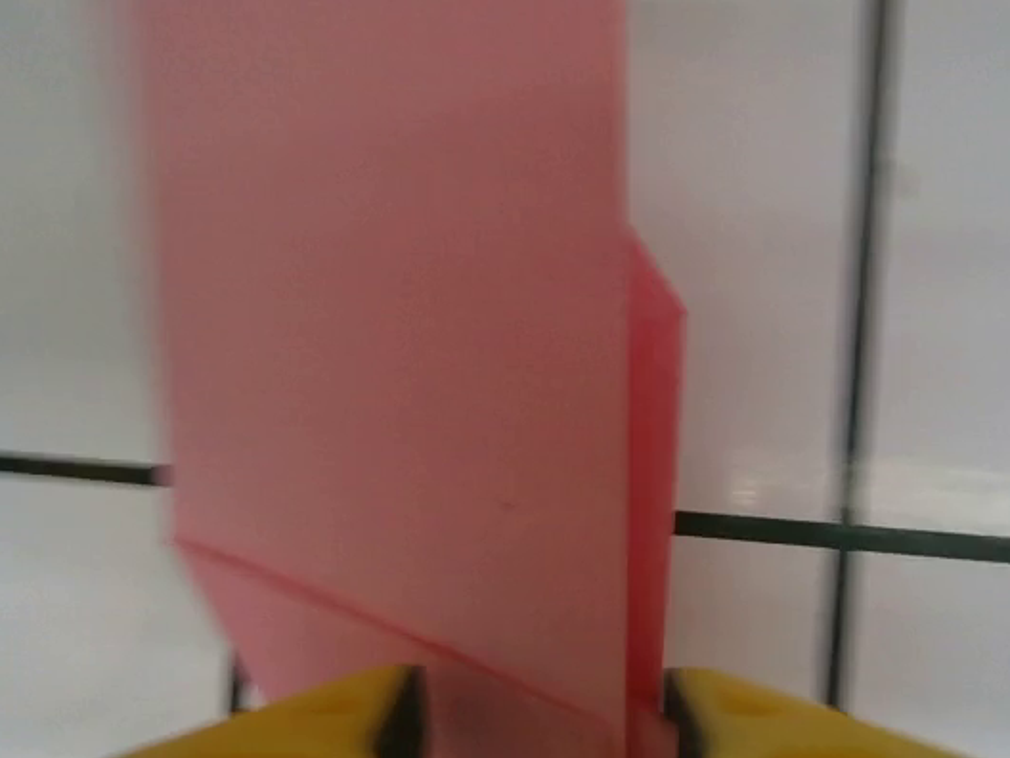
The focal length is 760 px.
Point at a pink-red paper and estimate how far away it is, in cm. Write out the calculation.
Location: (421, 330)
Opposite edges: (171, 442), (675, 391)
Span in the image = sqrt((675 - 171)^2 + (442 - 391)^2) = 507 px
Real span ≈ 8.8 cm
Depth = focal length * real span / span in the image = 760 * 8.8 / 507 = 13.2 cm
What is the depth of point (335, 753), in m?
0.070
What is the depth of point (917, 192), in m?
0.117
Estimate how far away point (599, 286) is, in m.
0.119
